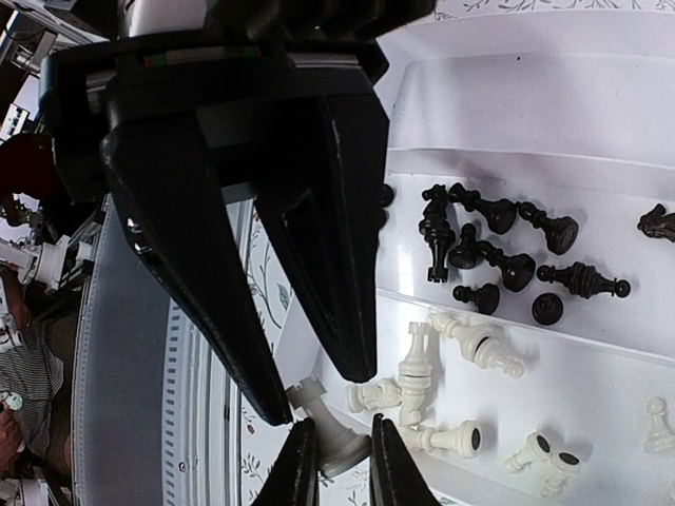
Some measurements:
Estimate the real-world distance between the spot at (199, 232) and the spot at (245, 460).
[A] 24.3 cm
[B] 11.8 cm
A
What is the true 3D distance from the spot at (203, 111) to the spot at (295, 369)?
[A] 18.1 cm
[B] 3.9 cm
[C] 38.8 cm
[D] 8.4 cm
A
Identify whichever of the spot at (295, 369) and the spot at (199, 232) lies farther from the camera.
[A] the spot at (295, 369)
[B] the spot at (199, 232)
A
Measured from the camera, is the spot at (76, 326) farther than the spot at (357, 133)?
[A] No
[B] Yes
B
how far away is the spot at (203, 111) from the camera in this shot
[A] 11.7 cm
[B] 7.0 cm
B
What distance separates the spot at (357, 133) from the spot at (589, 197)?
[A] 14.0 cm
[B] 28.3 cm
A
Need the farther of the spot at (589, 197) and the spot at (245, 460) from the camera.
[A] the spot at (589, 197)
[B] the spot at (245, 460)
B
